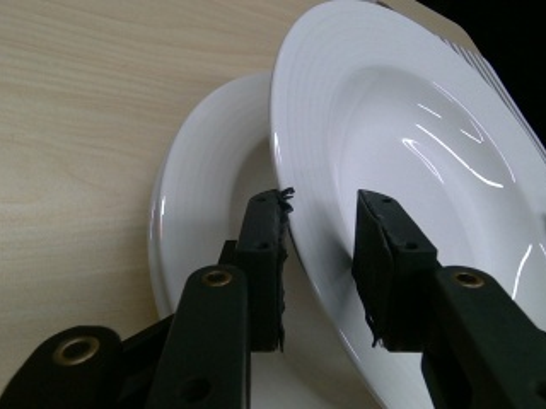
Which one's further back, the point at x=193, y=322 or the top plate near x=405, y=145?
top plate near x=405, y=145
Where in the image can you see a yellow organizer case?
Not in frame
